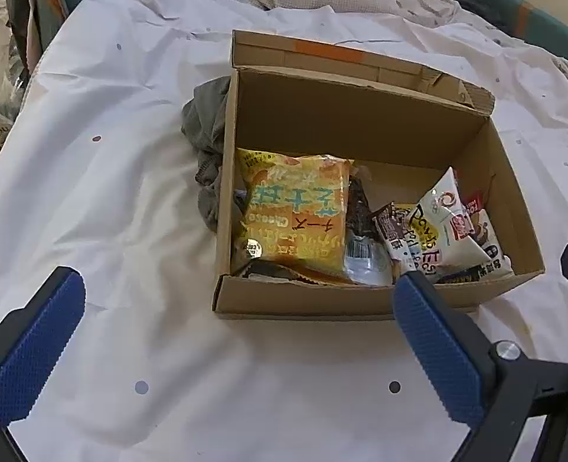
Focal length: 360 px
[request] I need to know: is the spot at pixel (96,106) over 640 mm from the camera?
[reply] No
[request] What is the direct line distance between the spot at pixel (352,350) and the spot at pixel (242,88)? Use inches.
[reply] The Euclidean distance from the spot at pixel (352,350) to the spot at pixel (242,88) measures 9.5 in.
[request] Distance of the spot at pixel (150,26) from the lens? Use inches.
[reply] The estimated depth of the spot at pixel (150,26) from the camera is 19.7 in.
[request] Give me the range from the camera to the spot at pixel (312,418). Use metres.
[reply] The distance from the camera to the spot at pixel (312,418) is 0.247 m.
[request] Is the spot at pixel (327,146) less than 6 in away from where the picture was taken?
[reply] No
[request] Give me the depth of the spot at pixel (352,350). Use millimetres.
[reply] The distance from the camera to the spot at pixel (352,350) is 288 mm.
